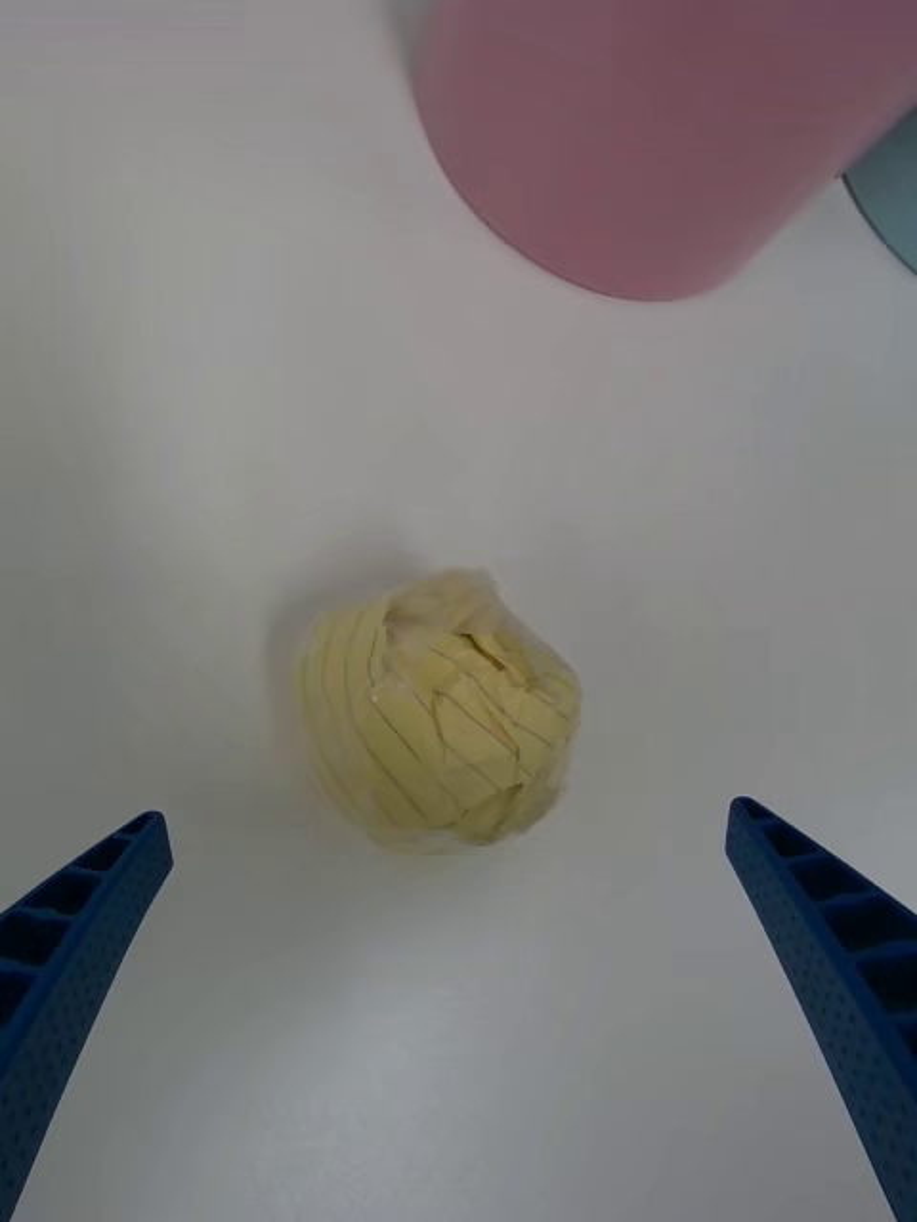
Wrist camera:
Query: Quick one: is the paper ball under 30 millimetres wide? True or false?
Result: False.
Query: Find the depth of the paper ball. No need to be exact. Say it as you would aloud.
Result: One hundred fifty-two millimetres.
